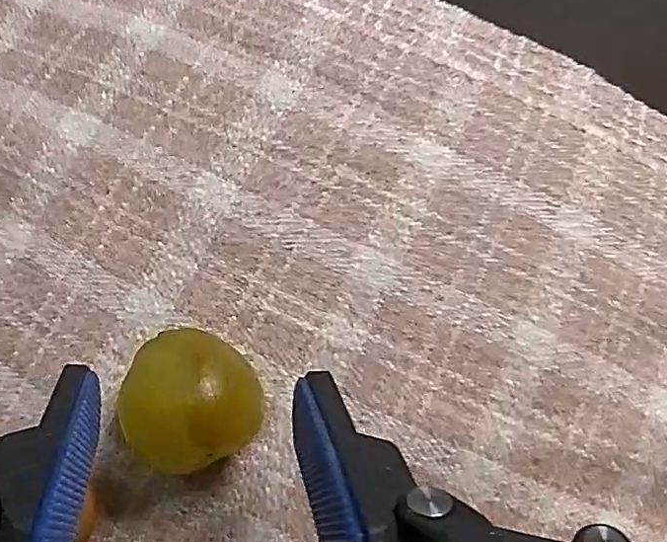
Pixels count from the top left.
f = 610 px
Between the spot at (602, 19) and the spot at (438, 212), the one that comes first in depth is the spot at (438, 212).
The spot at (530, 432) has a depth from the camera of 15.7 centimetres.
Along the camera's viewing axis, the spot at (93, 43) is 17.6 centimetres out.
